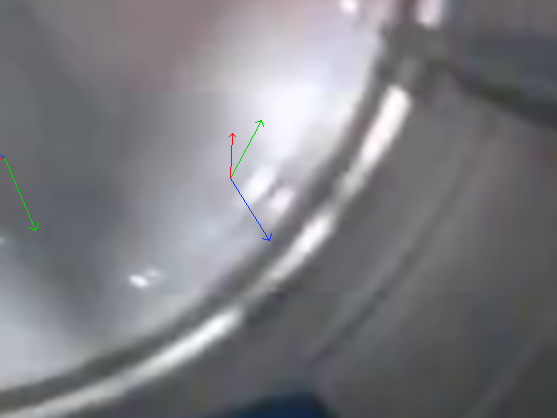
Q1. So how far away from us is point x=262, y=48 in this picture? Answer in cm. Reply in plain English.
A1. Its depth is about 41.4 cm.

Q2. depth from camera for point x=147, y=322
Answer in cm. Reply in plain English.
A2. Approximately 41.8 cm.

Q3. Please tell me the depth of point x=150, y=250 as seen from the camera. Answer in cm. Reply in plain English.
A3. Roughly 41.9 cm.

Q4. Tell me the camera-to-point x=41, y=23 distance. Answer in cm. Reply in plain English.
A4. 38.5 cm from the camera.

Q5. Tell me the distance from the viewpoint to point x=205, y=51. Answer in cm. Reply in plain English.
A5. Looks like 40.9 cm.

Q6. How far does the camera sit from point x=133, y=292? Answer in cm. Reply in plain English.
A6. The depth is 41.8 cm.

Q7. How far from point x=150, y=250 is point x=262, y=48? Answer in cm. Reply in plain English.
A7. ~11.7 cm

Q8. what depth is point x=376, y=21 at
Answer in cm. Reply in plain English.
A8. It's roughly 41.2 cm from the lens.

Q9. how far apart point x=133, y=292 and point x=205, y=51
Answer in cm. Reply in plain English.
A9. About 12.7 cm, straight-line.

